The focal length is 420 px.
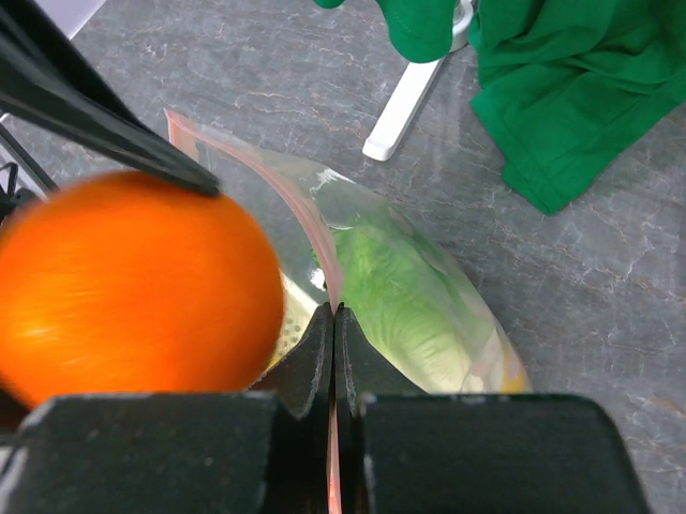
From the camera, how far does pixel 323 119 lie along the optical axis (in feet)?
1.66

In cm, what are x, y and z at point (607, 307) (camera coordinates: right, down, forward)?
(25.8, 4.8, 40.2)

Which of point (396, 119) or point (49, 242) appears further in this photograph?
point (396, 119)

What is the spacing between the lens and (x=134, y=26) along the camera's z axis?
602 mm

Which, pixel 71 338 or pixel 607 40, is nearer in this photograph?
pixel 71 338

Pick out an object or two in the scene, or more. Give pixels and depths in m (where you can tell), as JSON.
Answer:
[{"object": "pink zipper", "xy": [318, 229]}, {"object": "green cabbage", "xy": [397, 290], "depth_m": 0.291}, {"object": "bag", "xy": [429, 311], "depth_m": 0.290}]

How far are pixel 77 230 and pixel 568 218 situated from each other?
0.44 metres

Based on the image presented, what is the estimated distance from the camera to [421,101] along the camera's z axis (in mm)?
485

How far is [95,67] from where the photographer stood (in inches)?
23.68

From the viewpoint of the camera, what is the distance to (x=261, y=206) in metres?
0.49

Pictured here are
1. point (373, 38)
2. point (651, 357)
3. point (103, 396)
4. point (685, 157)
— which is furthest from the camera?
point (373, 38)

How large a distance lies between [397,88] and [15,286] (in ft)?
1.48

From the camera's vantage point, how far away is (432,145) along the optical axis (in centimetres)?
47.2

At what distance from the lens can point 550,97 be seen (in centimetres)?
42.2

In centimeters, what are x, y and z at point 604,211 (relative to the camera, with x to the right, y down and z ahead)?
(26.6, -4.7, 42.1)

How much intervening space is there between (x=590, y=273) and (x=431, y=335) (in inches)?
8.89

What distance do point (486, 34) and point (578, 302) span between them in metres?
0.26

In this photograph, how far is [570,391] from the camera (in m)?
0.39
